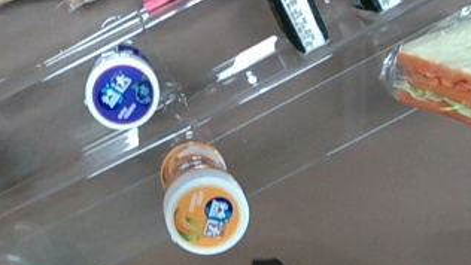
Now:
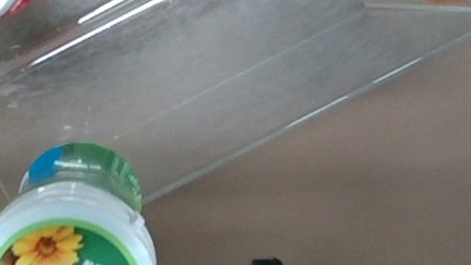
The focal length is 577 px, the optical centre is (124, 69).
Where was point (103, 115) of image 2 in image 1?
[18, 255]
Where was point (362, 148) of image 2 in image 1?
hidden
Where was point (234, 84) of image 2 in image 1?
[85, 241]
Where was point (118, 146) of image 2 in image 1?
out of view
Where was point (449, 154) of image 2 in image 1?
[264, 236]
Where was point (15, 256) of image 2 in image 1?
out of view
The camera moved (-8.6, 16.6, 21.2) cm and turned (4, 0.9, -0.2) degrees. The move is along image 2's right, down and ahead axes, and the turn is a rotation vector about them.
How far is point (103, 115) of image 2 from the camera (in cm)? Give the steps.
Same point in image 1: (18, 255)
Lens distortion: small
With the camera's turn undone = (18, 255) rotated by (-4, -0.9, 0.2) degrees = (5, 301)
Shift in y = 301 - 115 = 186 px
Pixels from centre = 301 - 69 = 232 px
Depth = (focal length * move down - pixels from centre * move ahead) / shift = (577 * 16.6 - 232 * 21.2) / 186 = (9578.2 - 4918.4) / 186 = 4659.8 / 186 = 25.1 cm
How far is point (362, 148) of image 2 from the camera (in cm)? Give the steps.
Same point in image 1: hidden, so can't triangulate
Depth: about 39.8 cm
